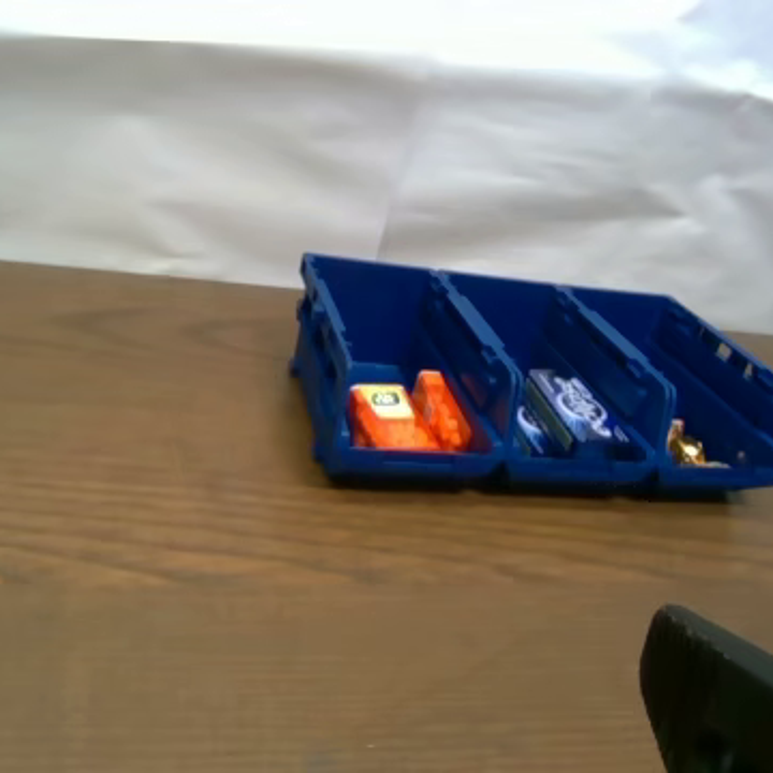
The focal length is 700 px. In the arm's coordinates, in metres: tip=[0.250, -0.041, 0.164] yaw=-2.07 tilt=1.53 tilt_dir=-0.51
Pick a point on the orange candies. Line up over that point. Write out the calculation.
Orange candies: at (398, 413)
Spot straight below the gripper: below the image
Gap right in the image ≈ 0.071 m
Gap up in the image ≈ 0.297 m
Image right, in the arm's axes = (cos(yaw), sin(yaw)) = (cos(-2.07), sin(-2.07)) = (-0.479, -0.878)
Image up, in the arm's axes = (-sin(yaw), cos(yaw)) = (0.878, -0.479)
Move = gap right × image right + gap up × image up = 0.071 × (-0.479, -0.878) + 0.297 × (0.878, -0.479) = (0.227, -0.205) m
Target = tip + move = (0.250, -0.041) + (0.227, -0.205) = (0.477, -0.246) m
Distance to move = √(0.227² + (-0.205)²) = 0.306 m
Lined up before the move (within 0.02 m)? 0.306 ≥ 0.02, so no
